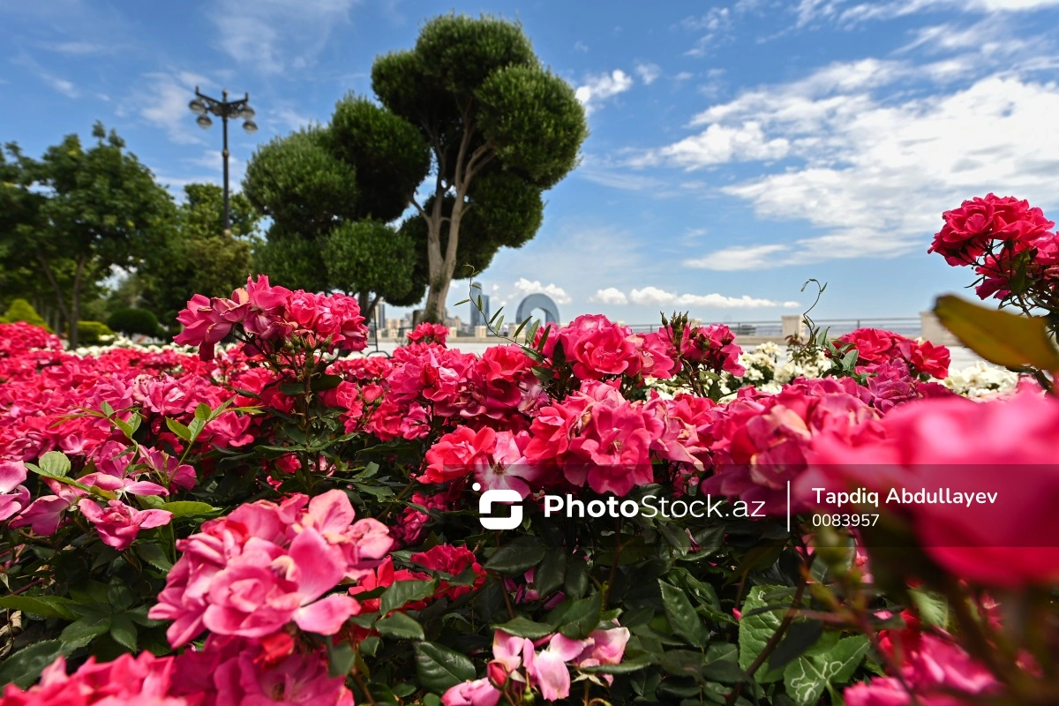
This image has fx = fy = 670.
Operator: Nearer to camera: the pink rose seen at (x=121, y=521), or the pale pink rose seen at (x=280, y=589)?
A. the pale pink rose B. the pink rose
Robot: A
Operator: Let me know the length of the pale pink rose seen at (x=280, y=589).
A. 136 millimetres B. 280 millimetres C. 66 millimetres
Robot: C
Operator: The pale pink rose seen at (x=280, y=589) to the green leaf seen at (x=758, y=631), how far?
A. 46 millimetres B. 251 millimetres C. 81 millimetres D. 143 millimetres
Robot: B
